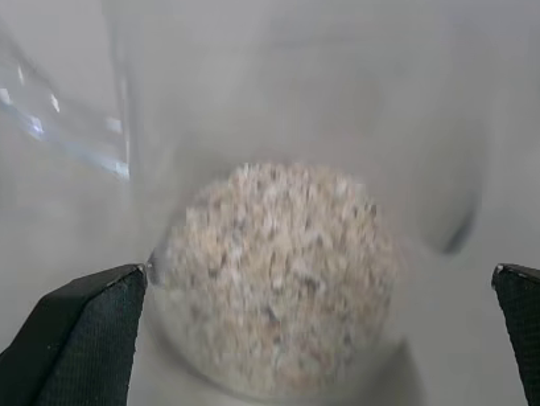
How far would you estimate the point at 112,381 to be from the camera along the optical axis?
81 mm

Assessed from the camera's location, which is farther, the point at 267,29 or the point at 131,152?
the point at 267,29

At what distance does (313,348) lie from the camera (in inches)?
4.59

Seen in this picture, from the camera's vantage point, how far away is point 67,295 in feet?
0.255

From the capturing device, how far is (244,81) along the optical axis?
0.572 ft

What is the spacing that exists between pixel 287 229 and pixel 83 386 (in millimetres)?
75

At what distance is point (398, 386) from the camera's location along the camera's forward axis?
4.46 inches

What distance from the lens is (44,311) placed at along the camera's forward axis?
0.073 meters

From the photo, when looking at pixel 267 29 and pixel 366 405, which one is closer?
pixel 366 405

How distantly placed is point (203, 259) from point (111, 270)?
0.031m

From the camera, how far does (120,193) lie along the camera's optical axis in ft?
0.460

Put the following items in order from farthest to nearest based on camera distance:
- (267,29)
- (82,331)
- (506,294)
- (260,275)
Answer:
(267,29), (260,275), (506,294), (82,331)

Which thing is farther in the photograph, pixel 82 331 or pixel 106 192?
pixel 106 192

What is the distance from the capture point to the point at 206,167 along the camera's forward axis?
0.148 meters

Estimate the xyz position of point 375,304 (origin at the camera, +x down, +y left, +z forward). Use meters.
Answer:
(0.025, -0.026, 0.125)

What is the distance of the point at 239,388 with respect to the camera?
110mm

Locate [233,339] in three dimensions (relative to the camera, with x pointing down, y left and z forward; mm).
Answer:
(31, 8, 116)

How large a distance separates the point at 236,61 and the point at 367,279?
0.092 m

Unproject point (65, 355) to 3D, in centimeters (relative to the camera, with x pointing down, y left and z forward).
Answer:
(2.0, 2.6, 6.5)

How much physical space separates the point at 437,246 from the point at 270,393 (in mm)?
60

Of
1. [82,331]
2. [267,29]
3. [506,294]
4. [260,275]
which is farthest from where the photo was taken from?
[267,29]

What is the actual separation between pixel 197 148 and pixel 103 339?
8.3cm

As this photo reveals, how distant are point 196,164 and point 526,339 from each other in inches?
3.72
